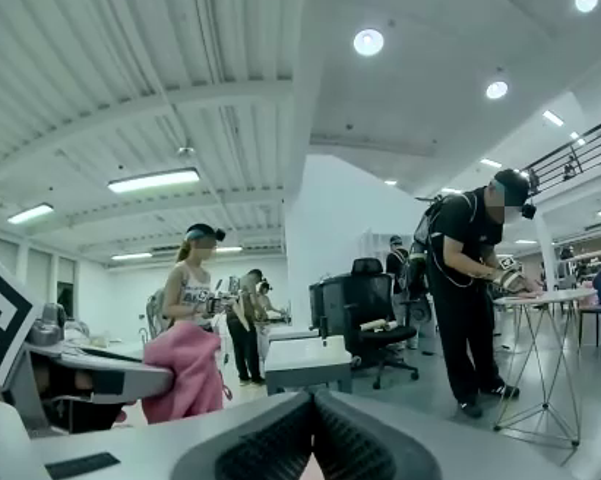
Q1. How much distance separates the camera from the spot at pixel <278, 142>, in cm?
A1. approx. 263.2 cm

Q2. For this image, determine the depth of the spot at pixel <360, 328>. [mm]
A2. approx. 1944 mm

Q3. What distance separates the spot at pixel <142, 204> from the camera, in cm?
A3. approx. 331.5 cm

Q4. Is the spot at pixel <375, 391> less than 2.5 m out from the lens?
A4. yes

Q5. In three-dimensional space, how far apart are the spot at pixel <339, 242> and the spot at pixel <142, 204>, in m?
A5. approx. 3.289 m

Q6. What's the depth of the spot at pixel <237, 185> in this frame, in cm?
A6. approx. 332.8 cm

